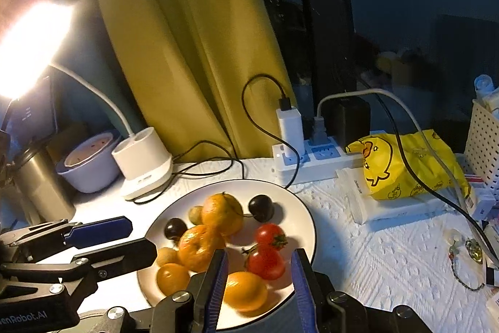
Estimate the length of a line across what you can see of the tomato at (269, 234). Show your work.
Real size ≈ 2.9 cm
Edge pixels: (256, 230), (286, 240)
Apparent size = √((286 − 256)² + (240 − 230)²) = 32 px
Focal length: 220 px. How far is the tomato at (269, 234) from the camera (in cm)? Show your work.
Depth = focal length × real size ÷ apparent size = 220 × 2.9 ÷ 32 = 19.9 cm
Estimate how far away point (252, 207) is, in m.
0.232
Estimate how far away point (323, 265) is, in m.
0.193
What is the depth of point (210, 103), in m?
0.307
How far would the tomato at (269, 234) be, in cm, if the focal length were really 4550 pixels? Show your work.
Depth = focal length × real size ÷ apparent size = 4550 × 2.9 ÷ 32 = 412.3 cm
